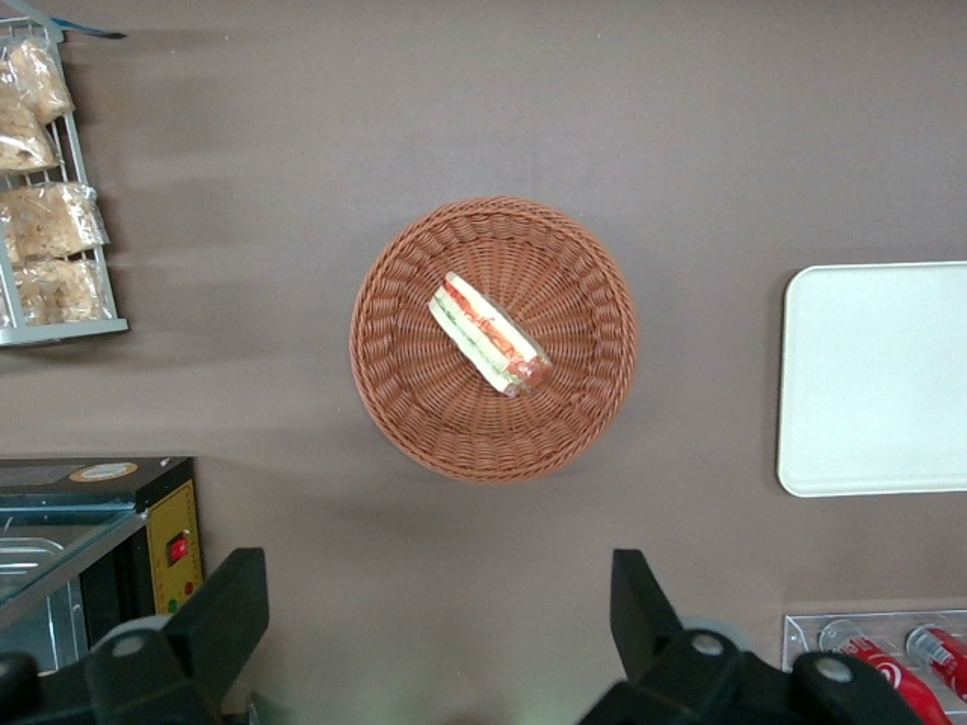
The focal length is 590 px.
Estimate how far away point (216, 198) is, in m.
0.594
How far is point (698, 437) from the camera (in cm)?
64.4
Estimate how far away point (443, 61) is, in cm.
57.9
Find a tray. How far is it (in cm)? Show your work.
Position in the image: (874, 343)
Edges: (872, 265), (872, 493)
Apparent size = 493 - 265 = 228 px
Actual size ≈ 25.2 cm
Distance = focal length * actual size / apparent size = 590 * 25.2 / 228 = 65.2 cm
